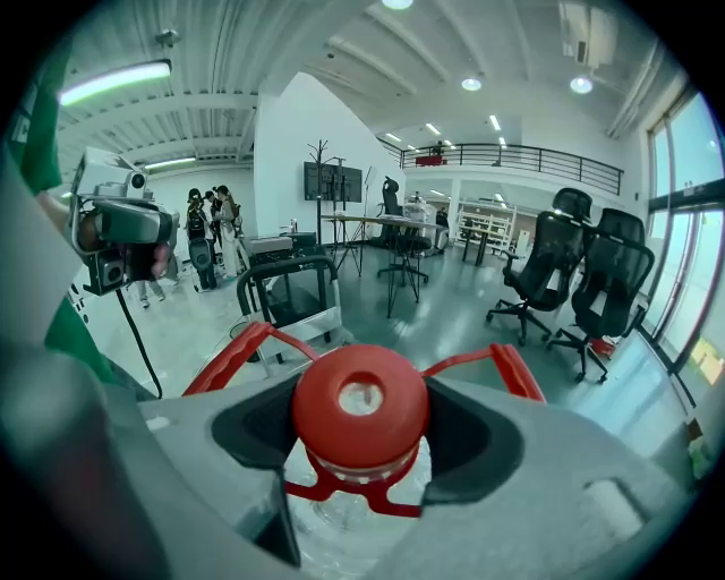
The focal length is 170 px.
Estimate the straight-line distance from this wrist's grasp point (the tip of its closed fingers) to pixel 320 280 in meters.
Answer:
1.175

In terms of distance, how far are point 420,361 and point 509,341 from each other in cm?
81.8

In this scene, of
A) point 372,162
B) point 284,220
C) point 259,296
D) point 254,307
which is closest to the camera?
point 259,296

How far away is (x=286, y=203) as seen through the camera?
2.544m

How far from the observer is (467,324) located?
4.276ft

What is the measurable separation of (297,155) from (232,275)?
2354mm

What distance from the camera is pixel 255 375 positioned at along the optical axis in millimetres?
1054

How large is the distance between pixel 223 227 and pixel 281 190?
3.695 feet

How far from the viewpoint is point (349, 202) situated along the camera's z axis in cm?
317.4

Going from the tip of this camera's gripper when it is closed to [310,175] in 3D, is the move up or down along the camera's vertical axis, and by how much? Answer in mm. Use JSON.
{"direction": "up", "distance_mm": 2085}

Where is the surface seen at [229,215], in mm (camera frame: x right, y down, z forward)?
(-2192, -1209, 2181)

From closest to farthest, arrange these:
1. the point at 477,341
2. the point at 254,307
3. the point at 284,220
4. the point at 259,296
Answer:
1. the point at 259,296
2. the point at 477,341
3. the point at 254,307
4. the point at 284,220

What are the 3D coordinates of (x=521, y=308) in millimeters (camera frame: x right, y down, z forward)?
(1393, 158, 1217)

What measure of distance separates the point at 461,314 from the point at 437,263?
1772mm

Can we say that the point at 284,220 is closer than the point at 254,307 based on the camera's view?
No

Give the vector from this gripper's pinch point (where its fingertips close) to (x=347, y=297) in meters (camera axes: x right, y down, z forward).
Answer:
(-0.176, 0.008, 1.540)

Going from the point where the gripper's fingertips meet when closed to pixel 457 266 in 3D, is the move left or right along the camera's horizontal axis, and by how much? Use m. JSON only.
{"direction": "right", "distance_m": 1.668}

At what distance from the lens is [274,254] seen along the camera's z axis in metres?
0.928

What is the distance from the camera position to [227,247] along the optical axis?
235.4cm

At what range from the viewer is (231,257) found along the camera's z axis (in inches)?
96.77

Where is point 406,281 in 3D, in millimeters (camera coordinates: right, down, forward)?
(496, -119, 2087)

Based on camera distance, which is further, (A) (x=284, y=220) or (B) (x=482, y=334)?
(A) (x=284, y=220)

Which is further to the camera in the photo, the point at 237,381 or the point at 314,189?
the point at 314,189

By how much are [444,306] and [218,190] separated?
367.9cm

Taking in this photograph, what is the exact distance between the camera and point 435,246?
361.1 centimetres

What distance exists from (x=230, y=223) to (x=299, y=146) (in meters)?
1.730

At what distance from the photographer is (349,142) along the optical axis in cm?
282.1
